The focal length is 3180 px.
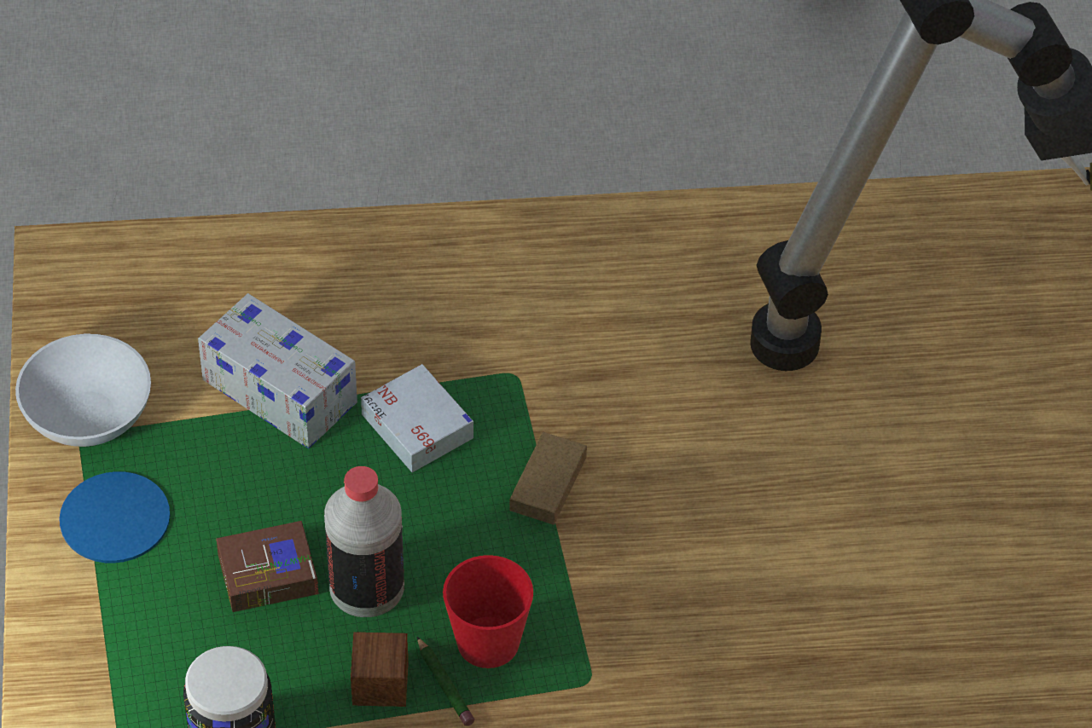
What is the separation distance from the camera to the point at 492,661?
114.67 inches

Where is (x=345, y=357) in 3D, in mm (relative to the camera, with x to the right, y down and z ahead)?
(-194, -6, 3067)

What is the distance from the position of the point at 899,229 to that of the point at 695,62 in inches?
44.55

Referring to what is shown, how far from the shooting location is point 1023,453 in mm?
3088

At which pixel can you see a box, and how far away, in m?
(417, 418), 3.070 m

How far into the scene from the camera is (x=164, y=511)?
119.17 inches

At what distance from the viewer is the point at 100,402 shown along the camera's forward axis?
310.7cm

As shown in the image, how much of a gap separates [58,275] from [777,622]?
0.821 meters

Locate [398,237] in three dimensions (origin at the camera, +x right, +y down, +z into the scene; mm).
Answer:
(-150, -129, 3251)

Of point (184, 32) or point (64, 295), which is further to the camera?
point (184, 32)

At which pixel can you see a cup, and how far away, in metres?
(488, 609), 2.949 metres

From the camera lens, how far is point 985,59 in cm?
436.4

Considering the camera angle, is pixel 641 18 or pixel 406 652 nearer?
pixel 406 652

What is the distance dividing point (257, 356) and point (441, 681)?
384 mm

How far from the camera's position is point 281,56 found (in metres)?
4.350

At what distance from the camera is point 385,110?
429.0cm

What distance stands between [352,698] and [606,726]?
231mm

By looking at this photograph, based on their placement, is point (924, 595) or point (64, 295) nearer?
point (924, 595)

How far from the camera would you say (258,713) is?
279.8 cm
